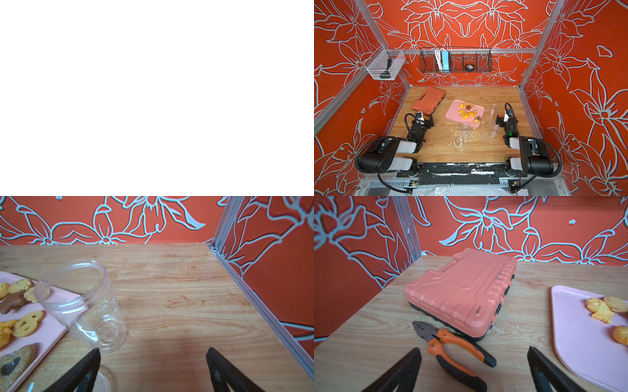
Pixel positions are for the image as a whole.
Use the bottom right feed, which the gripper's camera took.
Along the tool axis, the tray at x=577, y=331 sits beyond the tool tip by 94 millimeters.
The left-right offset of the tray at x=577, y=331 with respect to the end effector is 204 millimeters to the right.
